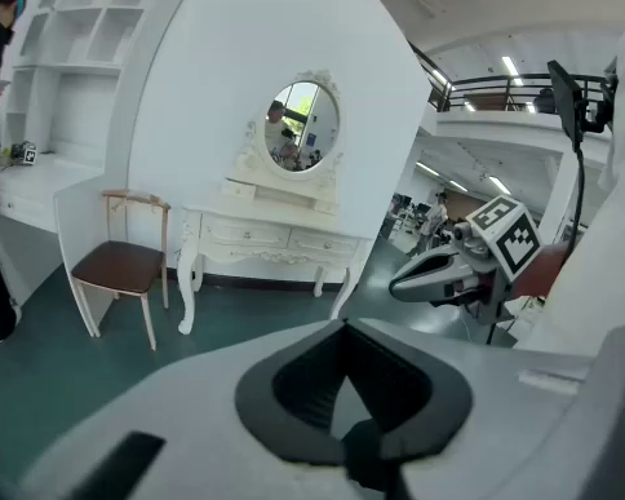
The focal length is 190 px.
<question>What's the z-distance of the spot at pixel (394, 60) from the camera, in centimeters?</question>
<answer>About 105cm.</answer>
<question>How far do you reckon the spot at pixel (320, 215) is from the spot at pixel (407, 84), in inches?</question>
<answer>Best guess: 54in.</answer>
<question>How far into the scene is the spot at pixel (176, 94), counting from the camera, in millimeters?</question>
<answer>Its depth is about 837mm.</answer>
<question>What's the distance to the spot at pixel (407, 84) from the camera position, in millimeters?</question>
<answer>1194mm from the camera.</answer>
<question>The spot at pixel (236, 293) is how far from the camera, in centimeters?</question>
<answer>It's roughly 159cm from the lens.</answer>
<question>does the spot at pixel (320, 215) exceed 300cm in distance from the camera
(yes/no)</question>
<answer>no</answer>
